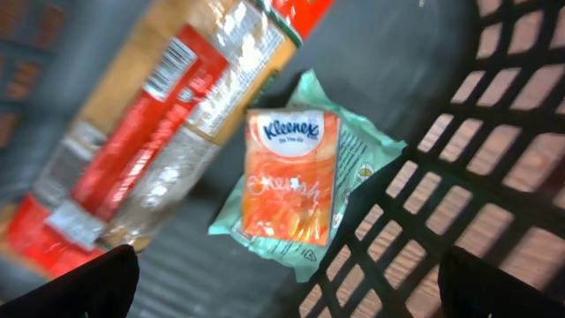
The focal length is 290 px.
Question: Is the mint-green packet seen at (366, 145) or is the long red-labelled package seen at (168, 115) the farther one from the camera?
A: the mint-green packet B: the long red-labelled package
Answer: A: the mint-green packet

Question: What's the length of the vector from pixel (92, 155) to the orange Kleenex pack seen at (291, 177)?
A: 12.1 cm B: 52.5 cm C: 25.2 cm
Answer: A: 12.1 cm

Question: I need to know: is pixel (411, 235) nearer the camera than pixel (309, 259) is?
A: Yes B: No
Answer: A: Yes

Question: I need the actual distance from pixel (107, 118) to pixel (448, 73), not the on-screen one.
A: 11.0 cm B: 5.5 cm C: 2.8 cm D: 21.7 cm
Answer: D: 21.7 cm

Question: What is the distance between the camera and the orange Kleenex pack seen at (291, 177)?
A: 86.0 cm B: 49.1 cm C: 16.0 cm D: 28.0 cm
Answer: C: 16.0 cm

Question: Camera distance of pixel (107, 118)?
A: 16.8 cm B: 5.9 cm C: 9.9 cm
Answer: A: 16.8 cm

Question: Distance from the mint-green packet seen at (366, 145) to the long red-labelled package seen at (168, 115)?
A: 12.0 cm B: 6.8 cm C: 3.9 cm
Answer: A: 12.0 cm

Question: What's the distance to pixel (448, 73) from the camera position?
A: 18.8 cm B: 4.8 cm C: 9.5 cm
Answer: A: 18.8 cm

